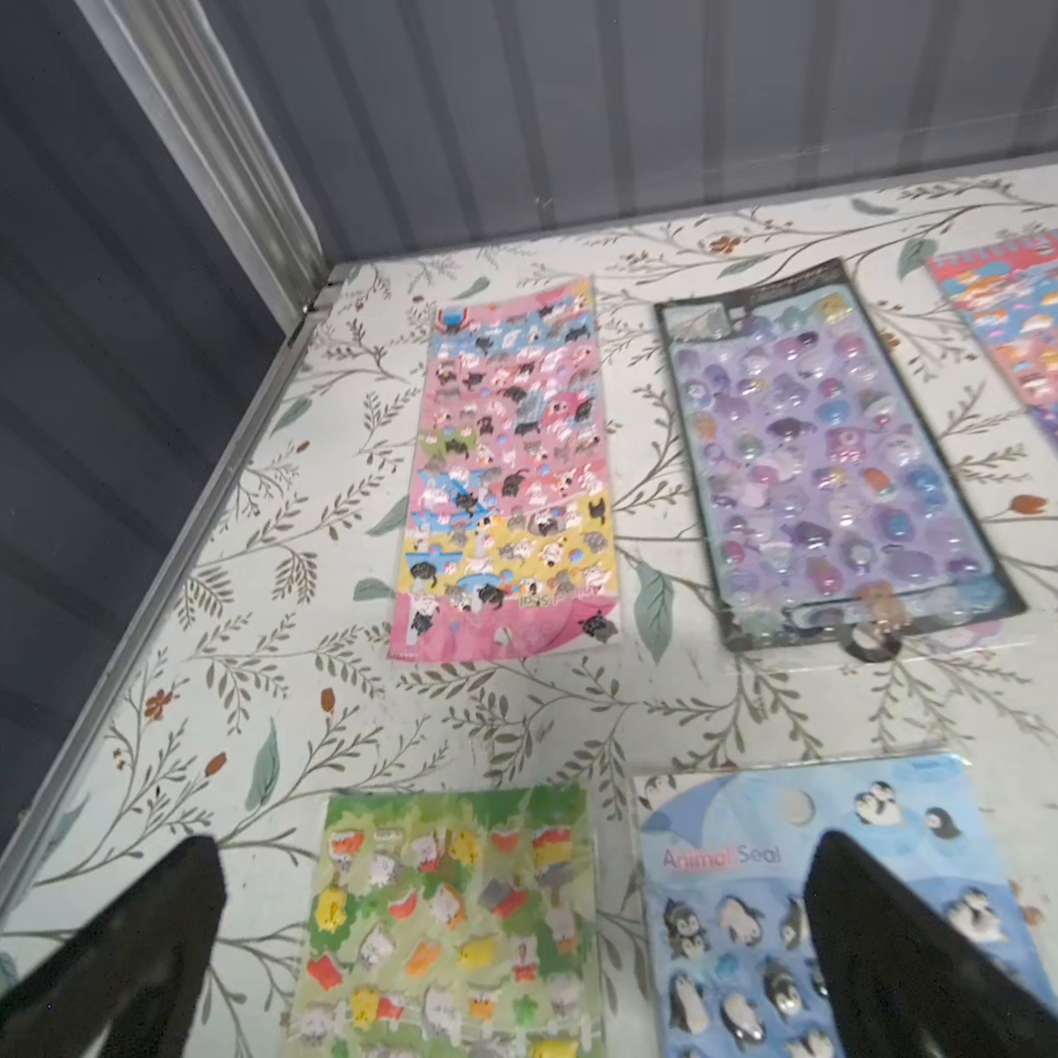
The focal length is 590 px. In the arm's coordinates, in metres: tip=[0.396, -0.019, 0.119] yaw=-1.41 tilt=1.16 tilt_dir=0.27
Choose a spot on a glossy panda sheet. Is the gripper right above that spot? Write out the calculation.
Glossy panda sheet: at (508, 556)
Spot straight below the gripper: (599, 942)
Error right in the image ≈ -0.026 m
Error up in the image ≈ 0.133 m
Image right, in the arm's axes = (cos(yaw), sin(yaw)) = (cos(-1.41), sin(-1.41)) = (0.160, -0.987)
Image up, in the arm's axes = (-sin(yaw), cos(yaw)) = (0.987, 0.160)
Move = error right × image right + error up × image up = -0.026 × (0.160, -0.987) + 0.133 × (0.987, 0.160) = (0.127, 0.047) m
New position = tip + move = (0.396, -0.019) + (0.127, 0.047) = (0.523, 0.028) m
Length of the move = √(0.127² + 0.047²) = 0.135 m
Lined up (within 0.02 m)? 0.135 ≥ 0.02, so no
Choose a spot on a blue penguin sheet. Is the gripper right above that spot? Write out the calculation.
Blue penguin sheet: at (732, 828)
Spot straight below the gripper: (599, 942)
Error right in the image ≈ 0.044 m
Error up in the image ≈ 0.026 m
Image right, in the arm's axes = (cos(yaw), sin(yaw)) = (cos(-1.41), sin(-1.41)) = (0.160, -0.987)
Image up, in the arm's axes = (-sin(yaw), cos(yaw)) = (0.987, 0.160)
Move = error right × image right + error up × image up = 0.044 × (0.160, -0.987) + 0.026 × (0.987, 0.160) = (0.033, -0.039) m
New position = tip + move = (0.396, -0.019) + (0.033, -0.039) = (0.429, -0.058) m
Length of the move = √(0.033² + (-0.039)²) = 0.051 m
Lined up (within 0.02 m)? 0.051 ≥ 0.02, so no
